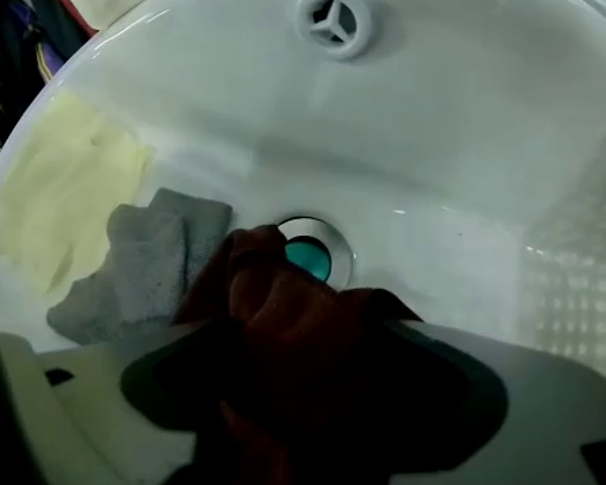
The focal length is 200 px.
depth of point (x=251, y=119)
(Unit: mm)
112 mm.
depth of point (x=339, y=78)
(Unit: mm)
72 mm.
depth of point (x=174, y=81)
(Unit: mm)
101 mm.
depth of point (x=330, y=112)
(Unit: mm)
90 mm.
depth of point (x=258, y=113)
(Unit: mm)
107 mm.
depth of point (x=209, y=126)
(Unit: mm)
128 mm.
